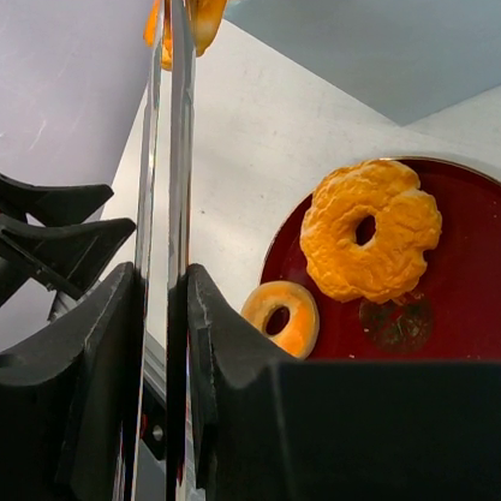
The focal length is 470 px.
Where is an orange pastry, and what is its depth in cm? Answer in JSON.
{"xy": [380, 269], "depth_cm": 42.3}
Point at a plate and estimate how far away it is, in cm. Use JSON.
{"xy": [487, 302], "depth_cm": 39.2}
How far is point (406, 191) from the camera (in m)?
0.416
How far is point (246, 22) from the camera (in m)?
0.308
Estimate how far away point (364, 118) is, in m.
0.506
